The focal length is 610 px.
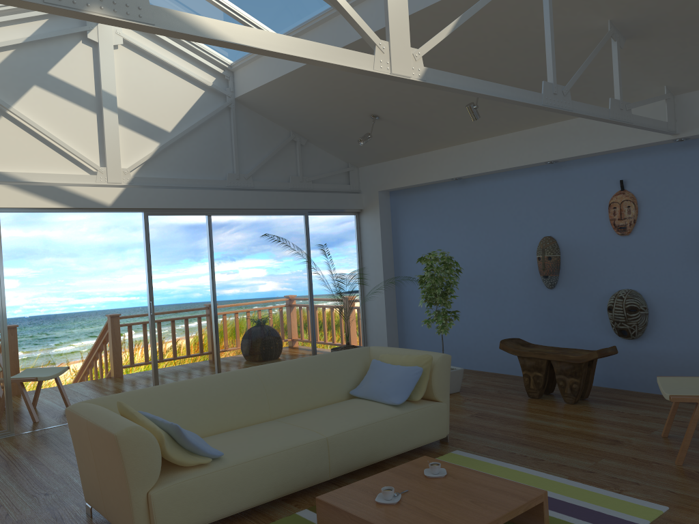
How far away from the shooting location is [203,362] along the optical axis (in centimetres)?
650

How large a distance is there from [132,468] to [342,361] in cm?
201

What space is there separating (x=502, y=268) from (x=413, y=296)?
1.41 metres

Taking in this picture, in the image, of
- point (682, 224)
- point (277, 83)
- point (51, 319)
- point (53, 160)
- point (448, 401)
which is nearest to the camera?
point (448, 401)

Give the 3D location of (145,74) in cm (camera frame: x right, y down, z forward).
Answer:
(-210, -193, 621)

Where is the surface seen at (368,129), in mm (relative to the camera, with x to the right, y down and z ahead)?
(220, -1492, 6840)

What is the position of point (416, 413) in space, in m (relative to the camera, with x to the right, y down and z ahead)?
(0.45, 1.03, 4.10)

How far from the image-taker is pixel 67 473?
13.9ft

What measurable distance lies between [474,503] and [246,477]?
1.21 meters

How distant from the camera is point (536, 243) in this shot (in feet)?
20.5

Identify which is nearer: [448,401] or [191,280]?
[448,401]

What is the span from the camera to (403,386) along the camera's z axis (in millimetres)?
4181

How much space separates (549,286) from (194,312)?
3.70 m

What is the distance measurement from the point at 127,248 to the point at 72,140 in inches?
270

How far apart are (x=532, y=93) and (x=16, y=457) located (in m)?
4.57

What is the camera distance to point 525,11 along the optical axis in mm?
4398

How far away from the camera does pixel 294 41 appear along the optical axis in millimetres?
2513

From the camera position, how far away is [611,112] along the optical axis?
4.26m

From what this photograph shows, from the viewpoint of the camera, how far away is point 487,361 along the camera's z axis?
680 cm

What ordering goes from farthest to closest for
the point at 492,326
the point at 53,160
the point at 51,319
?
the point at 51,319
the point at 492,326
the point at 53,160

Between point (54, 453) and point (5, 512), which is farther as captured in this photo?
point (54, 453)

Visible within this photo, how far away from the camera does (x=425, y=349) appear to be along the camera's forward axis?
7519 mm

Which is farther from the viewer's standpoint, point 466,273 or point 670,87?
point 466,273
